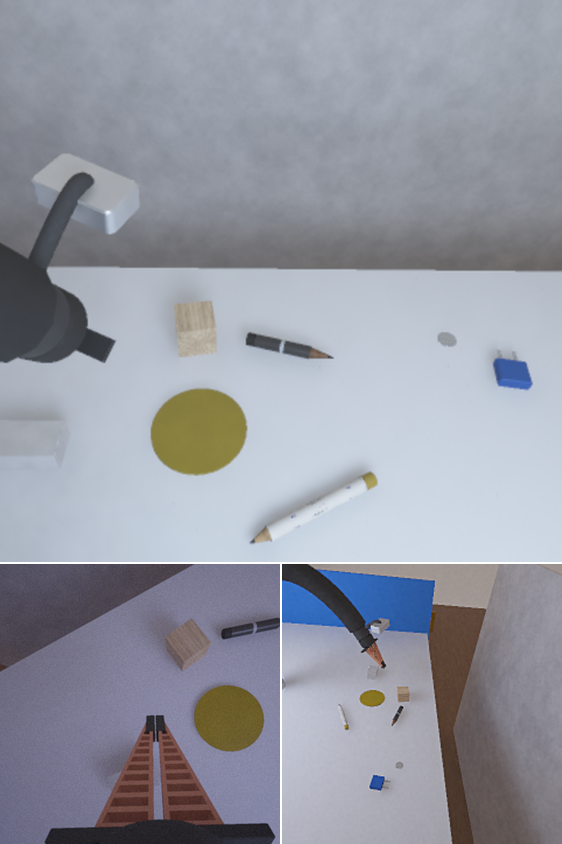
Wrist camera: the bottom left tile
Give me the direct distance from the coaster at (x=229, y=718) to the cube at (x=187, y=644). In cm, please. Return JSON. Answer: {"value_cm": 12.8}
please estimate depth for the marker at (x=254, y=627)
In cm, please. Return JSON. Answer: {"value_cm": 22.9}
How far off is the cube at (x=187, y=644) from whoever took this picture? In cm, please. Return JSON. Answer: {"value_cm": 21.8}
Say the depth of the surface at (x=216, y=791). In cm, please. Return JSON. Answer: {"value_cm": 23.4}
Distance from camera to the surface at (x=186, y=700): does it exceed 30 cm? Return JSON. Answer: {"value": false}
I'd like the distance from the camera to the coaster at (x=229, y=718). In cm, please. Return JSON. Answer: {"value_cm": 23.6}
